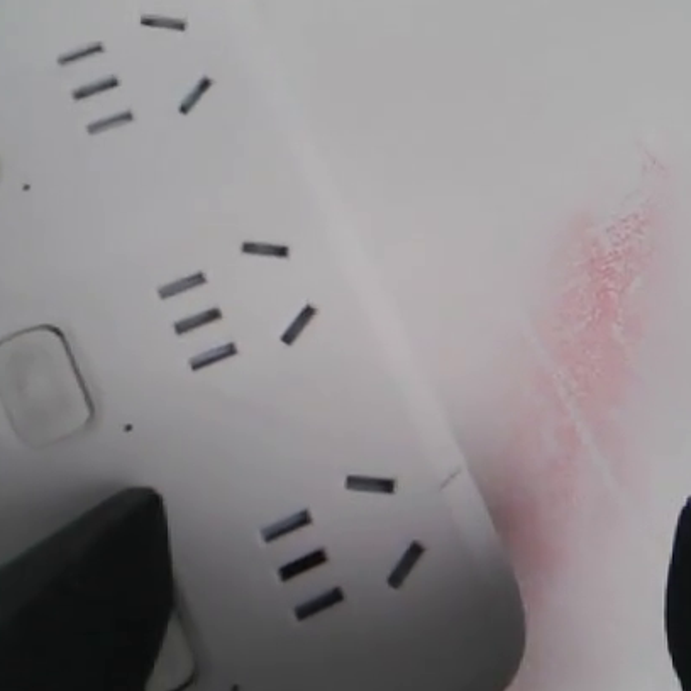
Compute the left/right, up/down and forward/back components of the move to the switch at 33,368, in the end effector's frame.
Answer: The gripper should go 5.9 cm to the left, 2.9 cm up and 1.9 cm forward.
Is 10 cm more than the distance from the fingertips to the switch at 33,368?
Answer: Yes.
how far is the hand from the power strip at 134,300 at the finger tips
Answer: About 6.3 cm straight-line.
